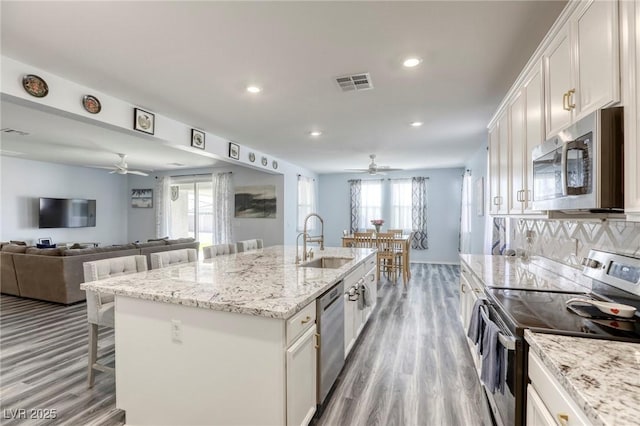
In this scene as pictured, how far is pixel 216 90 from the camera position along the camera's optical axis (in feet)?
9.46

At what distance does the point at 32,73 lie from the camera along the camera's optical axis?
2.43 m

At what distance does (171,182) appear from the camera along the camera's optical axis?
8117mm

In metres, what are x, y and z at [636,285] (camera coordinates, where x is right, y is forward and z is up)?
(1.41, 1.30, -0.32)

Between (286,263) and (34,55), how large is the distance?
8.44ft

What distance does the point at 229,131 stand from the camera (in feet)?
14.2

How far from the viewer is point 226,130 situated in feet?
14.0

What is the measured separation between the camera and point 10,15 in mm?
1800

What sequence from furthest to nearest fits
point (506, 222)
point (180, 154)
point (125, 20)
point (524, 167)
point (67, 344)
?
point (180, 154) > point (506, 222) > point (67, 344) > point (524, 167) > point (125, 20)

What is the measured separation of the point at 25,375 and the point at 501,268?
4.10m

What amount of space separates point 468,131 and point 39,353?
18.7 feet

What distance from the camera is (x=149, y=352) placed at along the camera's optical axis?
175 cm

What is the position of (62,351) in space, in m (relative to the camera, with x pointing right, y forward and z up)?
(-2.52, 2.87, -1.36)

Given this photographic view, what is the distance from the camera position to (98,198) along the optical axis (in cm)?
792

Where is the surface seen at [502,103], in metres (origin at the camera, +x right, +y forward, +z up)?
(1.69, 2.71, 1.01)

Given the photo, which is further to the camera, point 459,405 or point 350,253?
point 350,253

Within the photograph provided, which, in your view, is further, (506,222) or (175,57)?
(506,222)

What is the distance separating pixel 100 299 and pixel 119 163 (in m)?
5.52

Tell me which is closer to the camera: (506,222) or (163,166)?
(506,222)

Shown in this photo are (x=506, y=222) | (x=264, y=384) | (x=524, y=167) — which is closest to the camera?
(x=264, y=384)

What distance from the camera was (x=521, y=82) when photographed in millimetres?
2225

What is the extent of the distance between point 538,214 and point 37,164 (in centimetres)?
921

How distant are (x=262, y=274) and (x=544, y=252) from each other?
2474 mm
